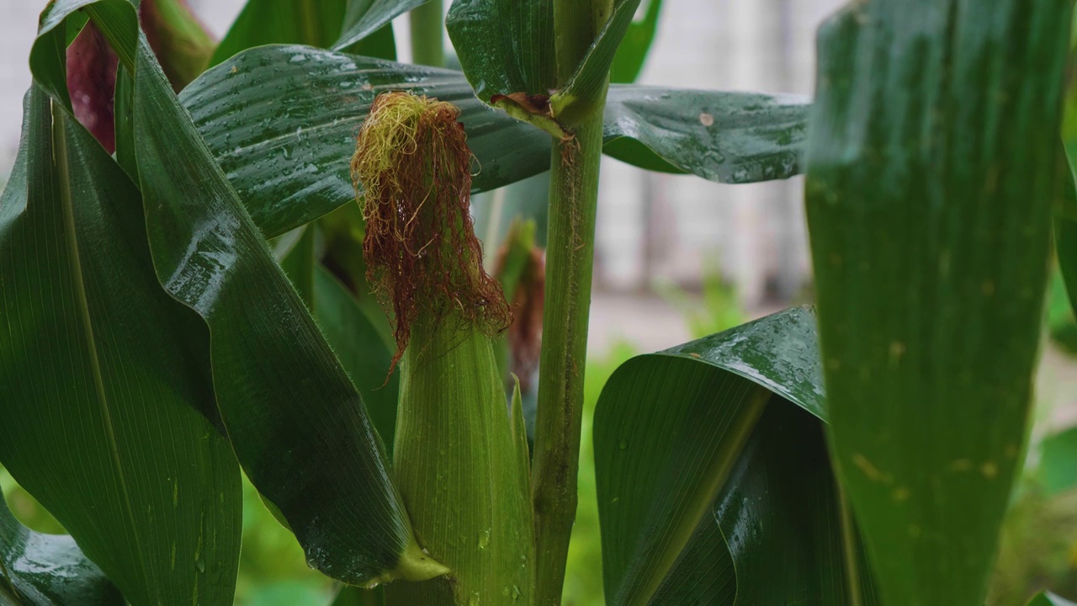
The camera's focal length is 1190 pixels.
What's the depth to the green husk at x=443, y=360 in millimeters?
Answer: 498 mm.
Distance between the drooping leaf at x=335, y=94 and the green husk at x=443, y=360 please
Answer in millimeters.
Answer: 145 mm.
what is distance of the drooping leaf at x=335, y=94 to the camera
Answer in millimeters.
Answer: 555 mm.
